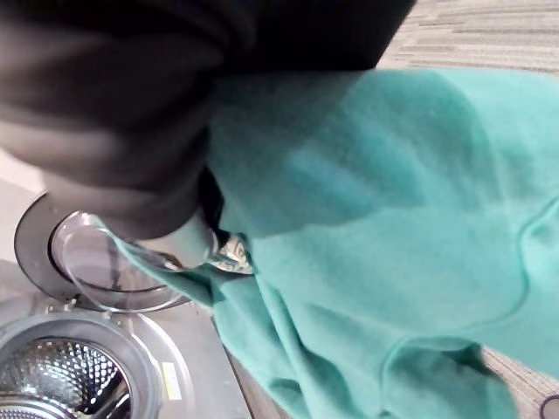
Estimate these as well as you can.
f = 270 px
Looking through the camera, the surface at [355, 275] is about 8.9 cm away.
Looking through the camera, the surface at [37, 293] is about 56.8 cm away.
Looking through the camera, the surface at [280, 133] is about 8.4 cm away.
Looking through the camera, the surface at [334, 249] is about 8.7 cm away.
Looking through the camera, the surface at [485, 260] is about 8.3 cm away.
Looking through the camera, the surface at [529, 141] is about 7.8 cm away.
